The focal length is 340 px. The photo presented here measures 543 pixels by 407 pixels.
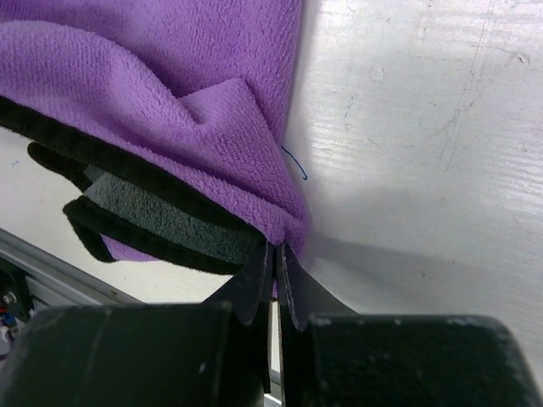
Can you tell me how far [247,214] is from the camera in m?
0.13

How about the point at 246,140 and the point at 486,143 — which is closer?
the point at 486,143

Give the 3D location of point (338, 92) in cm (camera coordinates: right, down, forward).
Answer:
(2.3, -4.4, 12.6)

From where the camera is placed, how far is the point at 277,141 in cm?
14.2

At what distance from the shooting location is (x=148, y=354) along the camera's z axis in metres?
0.03

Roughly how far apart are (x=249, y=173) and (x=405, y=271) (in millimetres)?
77

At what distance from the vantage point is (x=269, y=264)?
11.4 cm

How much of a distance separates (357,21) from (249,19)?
1.64 inches

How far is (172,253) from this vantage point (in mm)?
155

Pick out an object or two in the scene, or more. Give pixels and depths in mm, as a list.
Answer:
- purple towel (170, 102): 127 mm

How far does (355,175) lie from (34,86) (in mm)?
128

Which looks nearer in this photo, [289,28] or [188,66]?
[289,28]

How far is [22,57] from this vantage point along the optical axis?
0.396 ft

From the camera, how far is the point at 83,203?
0.503ft

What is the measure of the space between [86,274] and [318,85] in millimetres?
258

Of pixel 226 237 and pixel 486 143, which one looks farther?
pixel 226 237

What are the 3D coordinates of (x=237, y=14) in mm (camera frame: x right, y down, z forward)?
(-16, -76, 130)

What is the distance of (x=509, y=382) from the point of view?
0.03m
